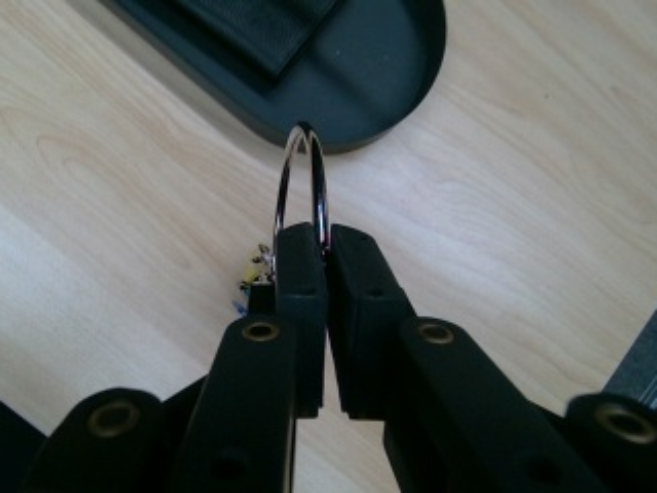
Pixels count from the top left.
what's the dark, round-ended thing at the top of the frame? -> a shallow tray
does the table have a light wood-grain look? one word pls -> Yes
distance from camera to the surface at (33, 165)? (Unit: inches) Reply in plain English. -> Close to 10.4 in.
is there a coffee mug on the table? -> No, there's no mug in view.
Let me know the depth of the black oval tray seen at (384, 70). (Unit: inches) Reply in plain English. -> The black oval tray seen at (384, 70) sits about 12.2 in away.
